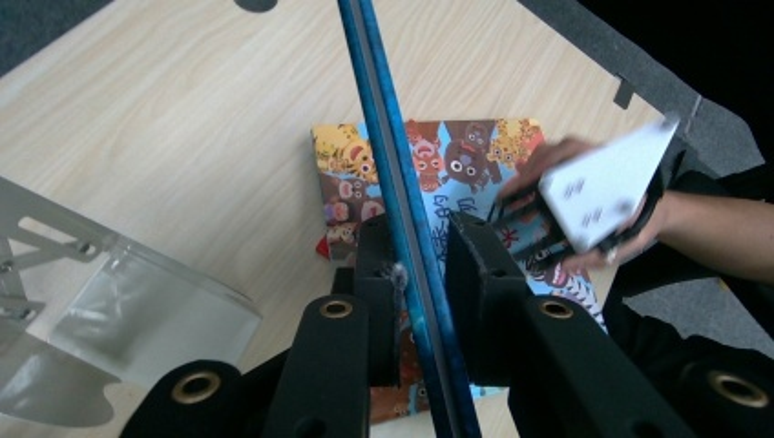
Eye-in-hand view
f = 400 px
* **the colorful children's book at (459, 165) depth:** 40.5 cm
